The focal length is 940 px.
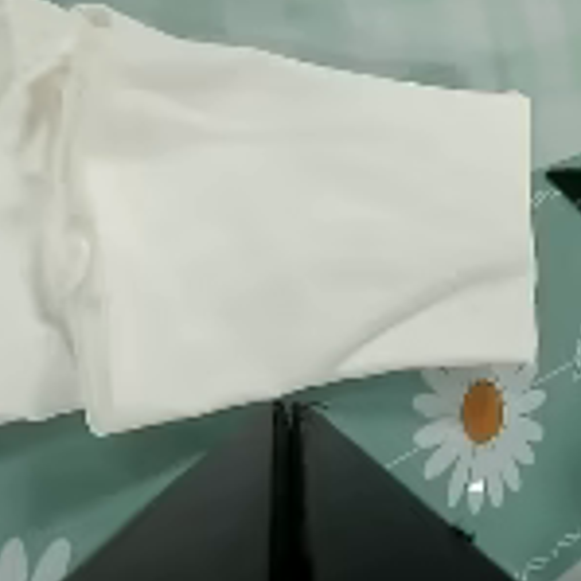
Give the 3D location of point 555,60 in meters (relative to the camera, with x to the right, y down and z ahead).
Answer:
(0.178, -0.154, 0.626)

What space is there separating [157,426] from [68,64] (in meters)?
0.172

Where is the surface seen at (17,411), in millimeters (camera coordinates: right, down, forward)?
(-116, 52, 401)

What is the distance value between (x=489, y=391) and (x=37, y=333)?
11.62 inches

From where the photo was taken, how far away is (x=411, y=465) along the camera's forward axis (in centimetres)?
54.1

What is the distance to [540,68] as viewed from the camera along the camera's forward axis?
24.21 inches

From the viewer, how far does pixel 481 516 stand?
1.891 feet

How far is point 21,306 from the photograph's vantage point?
405 mm

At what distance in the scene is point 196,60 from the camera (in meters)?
0.445

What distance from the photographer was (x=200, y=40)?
458mm

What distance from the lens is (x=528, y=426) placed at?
0.604 metres

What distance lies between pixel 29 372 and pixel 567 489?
38.6 centimetres

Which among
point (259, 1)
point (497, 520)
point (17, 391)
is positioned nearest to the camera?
point (17, 391)

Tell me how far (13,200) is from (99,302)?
58 millimetres

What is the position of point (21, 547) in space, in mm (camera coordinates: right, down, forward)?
(-115, 110, 402)

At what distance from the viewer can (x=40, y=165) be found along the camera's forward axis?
1.349ft

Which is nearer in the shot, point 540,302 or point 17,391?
point 17,391

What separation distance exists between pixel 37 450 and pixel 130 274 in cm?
8.8

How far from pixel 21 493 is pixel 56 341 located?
0.219ft

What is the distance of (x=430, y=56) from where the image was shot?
555 mm

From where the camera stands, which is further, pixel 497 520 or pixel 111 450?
pixel 497 520

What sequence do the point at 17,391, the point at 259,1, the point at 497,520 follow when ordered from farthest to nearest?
the point at 497,520
the point at 259,1
the point at 17,391

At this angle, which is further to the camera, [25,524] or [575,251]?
[575,251]
